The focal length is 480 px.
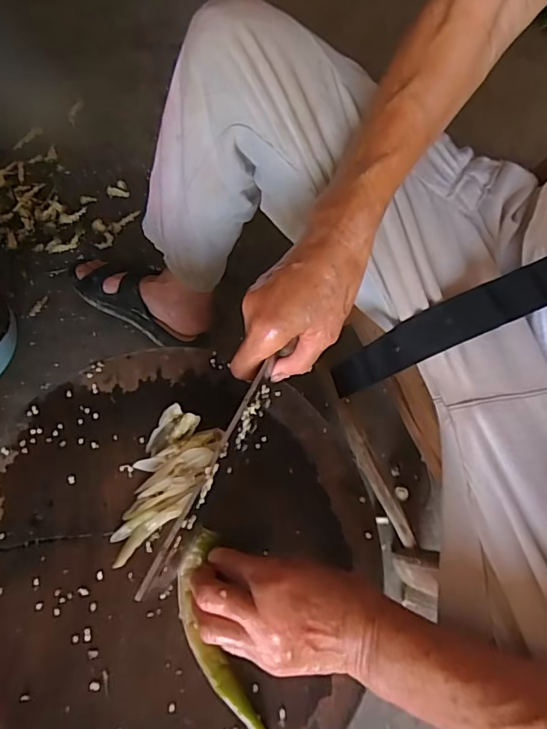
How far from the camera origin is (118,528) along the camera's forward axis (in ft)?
1.352

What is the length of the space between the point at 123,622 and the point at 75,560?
60 mm

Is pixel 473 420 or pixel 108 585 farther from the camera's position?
pixel 108 585

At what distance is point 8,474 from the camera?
414 millimetres

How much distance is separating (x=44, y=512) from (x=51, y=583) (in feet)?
0.177

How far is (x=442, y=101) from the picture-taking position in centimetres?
31.8

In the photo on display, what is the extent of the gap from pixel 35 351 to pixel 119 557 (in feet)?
1.481

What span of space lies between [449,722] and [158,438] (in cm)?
27.2

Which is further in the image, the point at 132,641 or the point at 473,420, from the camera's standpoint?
the point at 132,641

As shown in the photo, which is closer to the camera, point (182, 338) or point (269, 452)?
point (269, 452)

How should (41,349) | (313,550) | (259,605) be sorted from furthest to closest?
(41,349)
(313,550)
(259,605)

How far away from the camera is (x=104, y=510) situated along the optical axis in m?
0.418

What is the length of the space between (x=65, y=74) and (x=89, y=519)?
1.271 meters

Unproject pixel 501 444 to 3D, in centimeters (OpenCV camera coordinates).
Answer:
(14.8, 4.9, 34.8)

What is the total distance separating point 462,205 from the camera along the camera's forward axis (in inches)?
16.03

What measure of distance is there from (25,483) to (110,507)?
77 millimetres

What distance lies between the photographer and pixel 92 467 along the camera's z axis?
427mm

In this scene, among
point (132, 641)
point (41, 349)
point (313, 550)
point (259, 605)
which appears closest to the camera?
point (259, 605)

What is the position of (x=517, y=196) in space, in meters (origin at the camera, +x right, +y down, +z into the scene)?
(0.205, -0.147, 0.420)

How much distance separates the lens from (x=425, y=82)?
1.005 ft

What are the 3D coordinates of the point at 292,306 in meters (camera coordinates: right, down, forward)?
(0.011, -0.042, 0.334)

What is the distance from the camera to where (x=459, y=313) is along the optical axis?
0.362 metres

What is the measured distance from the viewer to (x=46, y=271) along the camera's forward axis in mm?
781
